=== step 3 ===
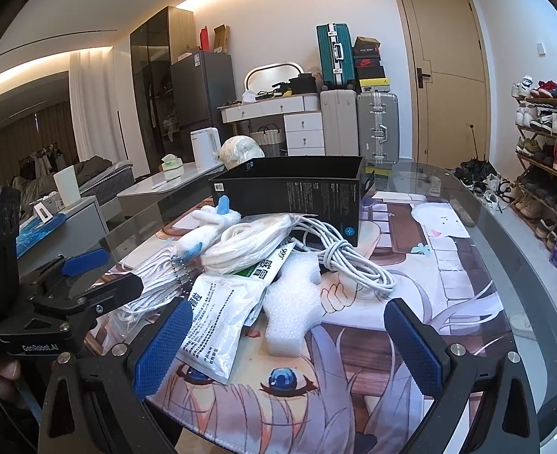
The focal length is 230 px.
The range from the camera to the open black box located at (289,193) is 240 millimetres.
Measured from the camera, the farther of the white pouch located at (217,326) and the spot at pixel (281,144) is the spot at pixel (281,144).
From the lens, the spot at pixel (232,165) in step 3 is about 622 millimetres away.
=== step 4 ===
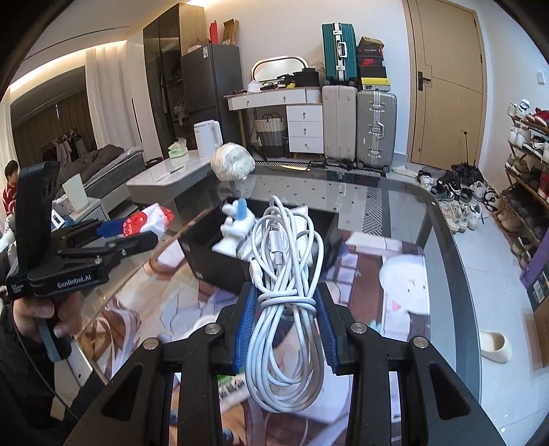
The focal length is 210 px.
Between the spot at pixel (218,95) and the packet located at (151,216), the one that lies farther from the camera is the spot at pixel (218,95).
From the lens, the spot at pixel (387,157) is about 1611 millimetres away.
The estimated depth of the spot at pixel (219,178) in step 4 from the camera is 579 millimetres.
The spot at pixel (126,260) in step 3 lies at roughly 274 millimetres from the camera.
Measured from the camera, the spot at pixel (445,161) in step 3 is 1904 millimetres away.
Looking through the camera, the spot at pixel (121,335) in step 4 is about 203 millimetres away.
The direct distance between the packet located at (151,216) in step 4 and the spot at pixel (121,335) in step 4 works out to 183 millimetres.
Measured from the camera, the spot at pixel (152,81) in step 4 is 1866 millimetres away.
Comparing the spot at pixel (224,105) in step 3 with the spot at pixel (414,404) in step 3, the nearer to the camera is the spot at pixel (414,404) in step 3.
